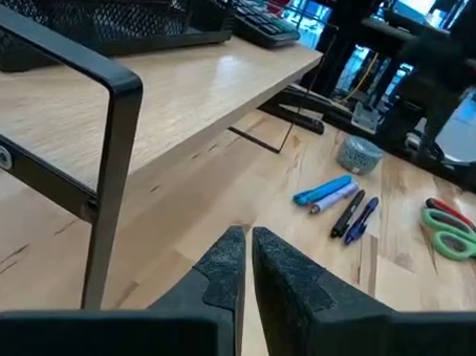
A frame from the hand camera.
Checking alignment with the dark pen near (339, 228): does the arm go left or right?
Right
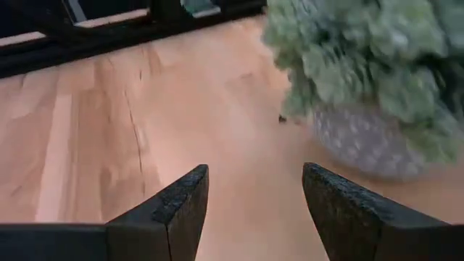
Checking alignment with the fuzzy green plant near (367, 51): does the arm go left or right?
Right
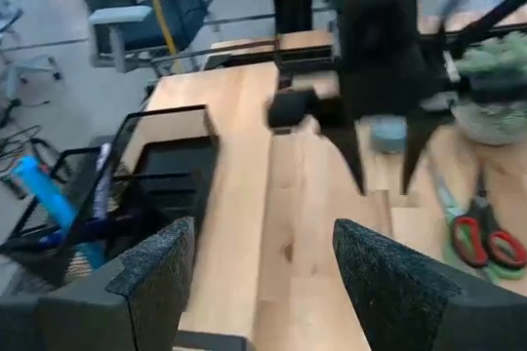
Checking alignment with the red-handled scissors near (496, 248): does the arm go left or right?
Right
